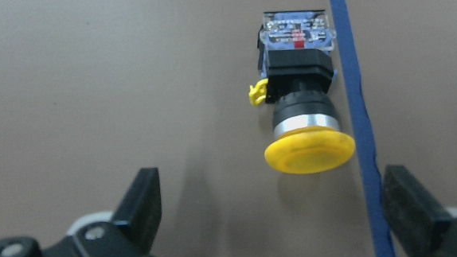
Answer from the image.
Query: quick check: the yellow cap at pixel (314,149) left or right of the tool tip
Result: That's right.
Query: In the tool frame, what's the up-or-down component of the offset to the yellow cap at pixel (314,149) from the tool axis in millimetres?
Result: Around 13mm up, I think.
